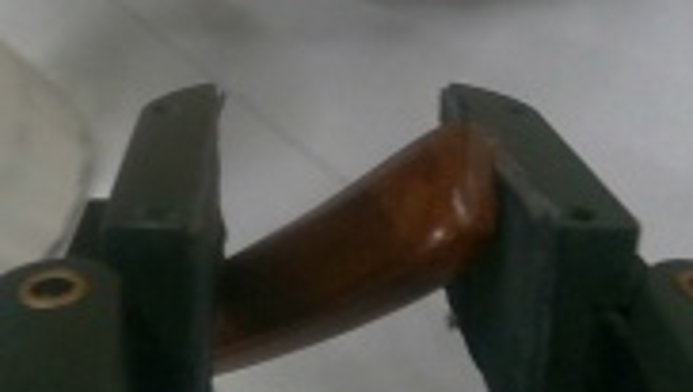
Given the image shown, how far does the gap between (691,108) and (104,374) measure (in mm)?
121

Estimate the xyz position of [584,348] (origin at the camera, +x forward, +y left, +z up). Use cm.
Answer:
(7.8, -2.1, -1.3)

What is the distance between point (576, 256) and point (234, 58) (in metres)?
0.127

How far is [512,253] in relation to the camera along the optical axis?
0.082 meters

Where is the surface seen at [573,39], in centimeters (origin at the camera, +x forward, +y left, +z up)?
(16.1, -4.3, 3.0)

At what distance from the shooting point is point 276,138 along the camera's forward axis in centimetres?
17.5

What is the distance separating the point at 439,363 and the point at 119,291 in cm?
8.6

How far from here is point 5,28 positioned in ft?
0.722

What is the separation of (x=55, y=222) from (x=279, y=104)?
0.182 feet

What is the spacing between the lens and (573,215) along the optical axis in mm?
77

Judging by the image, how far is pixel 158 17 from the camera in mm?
201

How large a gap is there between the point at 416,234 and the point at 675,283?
0.024 meters

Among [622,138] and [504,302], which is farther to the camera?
[622,138]

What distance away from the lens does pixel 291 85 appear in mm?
179

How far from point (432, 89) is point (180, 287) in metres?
0.102

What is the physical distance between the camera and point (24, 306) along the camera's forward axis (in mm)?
67

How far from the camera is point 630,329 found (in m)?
0.074

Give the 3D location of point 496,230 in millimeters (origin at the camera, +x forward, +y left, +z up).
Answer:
(86, -15, -3)

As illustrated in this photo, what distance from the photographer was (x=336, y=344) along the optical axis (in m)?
0.155
